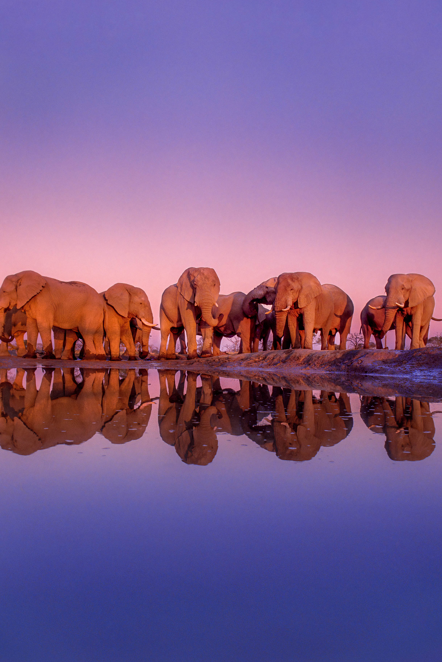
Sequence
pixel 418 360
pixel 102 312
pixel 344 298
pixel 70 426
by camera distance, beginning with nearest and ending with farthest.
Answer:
pixel 70 426 → pixel 418 360 → pixel 102 312 → pixel 344 298

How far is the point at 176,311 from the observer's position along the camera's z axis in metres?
18.2

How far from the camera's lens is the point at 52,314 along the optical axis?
52.0ft

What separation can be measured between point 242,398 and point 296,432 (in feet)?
8.24

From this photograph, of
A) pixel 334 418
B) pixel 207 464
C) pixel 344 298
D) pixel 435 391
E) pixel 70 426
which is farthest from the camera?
pixel 344 298

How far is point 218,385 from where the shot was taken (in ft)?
28.6

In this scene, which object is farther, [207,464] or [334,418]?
[334,418]

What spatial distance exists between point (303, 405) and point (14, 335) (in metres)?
13.8

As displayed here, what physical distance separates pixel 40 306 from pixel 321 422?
12673 millimetres

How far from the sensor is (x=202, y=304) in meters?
15.6

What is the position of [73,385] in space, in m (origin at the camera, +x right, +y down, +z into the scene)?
(-2.22, 0.81, 7.91)

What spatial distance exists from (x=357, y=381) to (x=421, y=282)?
911 centimetres

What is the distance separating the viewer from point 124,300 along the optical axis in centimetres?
1779

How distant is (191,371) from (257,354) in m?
2.24

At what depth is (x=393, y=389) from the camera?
827 cm

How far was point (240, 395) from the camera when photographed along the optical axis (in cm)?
678

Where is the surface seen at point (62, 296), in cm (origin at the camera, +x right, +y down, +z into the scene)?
(-489, -106, 1624)

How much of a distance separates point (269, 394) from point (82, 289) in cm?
1131

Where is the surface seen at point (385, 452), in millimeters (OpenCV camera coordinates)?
(1038, 769, 3350)

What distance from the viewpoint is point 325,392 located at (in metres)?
7.45

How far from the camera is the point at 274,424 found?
433 cm

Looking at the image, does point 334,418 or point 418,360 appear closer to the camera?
point 334,418
